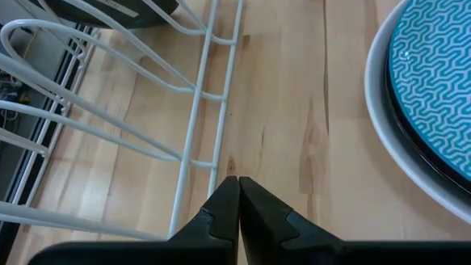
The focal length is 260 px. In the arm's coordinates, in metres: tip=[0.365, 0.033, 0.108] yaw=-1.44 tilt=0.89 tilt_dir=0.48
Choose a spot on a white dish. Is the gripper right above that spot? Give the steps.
White dish: at (447, 195)
Spot straight below the gripper: (285, 227)
Offset right in the image ≈ 0.098 m
Offset up in the image ≈ 0.006 m
Image right, in the arm's axes = (cos(yaw), sin(yaw)) = (cos(-1.44), sin(-1.44)) = (0.130, -0.991)
Image up, in the arm's axes = (-sin(yaw), cos(yaw)) = (0.991, 0.130)
Move = offset right * image right + offset up * image up = 0.098 * (0.130, -0.991) + 0.006 * (0.991, 0.130) = (0.019, -0.096) m
New position = tip + move = (0.365, 0.033) + (0.019, -0.096) = (0.384, -0.063) m
Distance to move = sqrt(0.019^2 + (-0.096)^2) = 0.098 m
Lined up (within 0.02 m)? 0.098 >= 0.02, so no
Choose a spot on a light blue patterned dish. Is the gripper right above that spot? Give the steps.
Light blue patterned dish: at (431, 43)
Spot straight below the gripper: (285, 227)
Offset right in the image ≈ 0.121 m
Offset up in the image ≈ 0.111 m
Image right, in the arm's axes = (cos(yaw), sin(yaw)) = (cos(-1.44), sin(-1.44)) = (0.130, -0.991)
Image up, in the arm's axes = (-sin(yaw), cos(yaw)) = (0.991, 0.130)
Move = offset right * image right + offset up * image up = 0.121 * (0.130, -0.991) + 0.111 * (0.991, 0.130) = (0.126, -0.105) m
New position = tip + move = (0.365, 0.033) + (0.126, -0.105) = (0.491, -0.072) m
Distance to move = sqrt(0.126^2 + (-0.105)^2) = 0.164 m
Lined up (within 0.02 m)? 0.164 >= 0.02, so no
